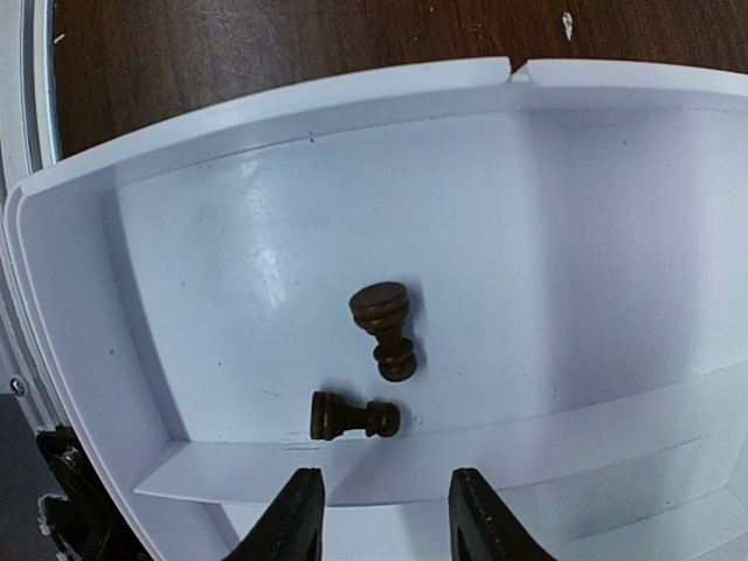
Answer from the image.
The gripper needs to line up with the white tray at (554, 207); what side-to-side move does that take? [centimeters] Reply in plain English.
The side offset from the fingertips to the white tray at (554, 207) works out to 4.8 centimeters to the right.
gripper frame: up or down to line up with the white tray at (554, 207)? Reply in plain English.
To aim directly at the white tray at (554, 207), the end effector must shift, in its own frame, up.
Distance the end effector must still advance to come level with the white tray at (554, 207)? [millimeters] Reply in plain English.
Moving straight along its axis, the tool tip reaches the level of the white tray at (554, 207) after 42 millimeters.
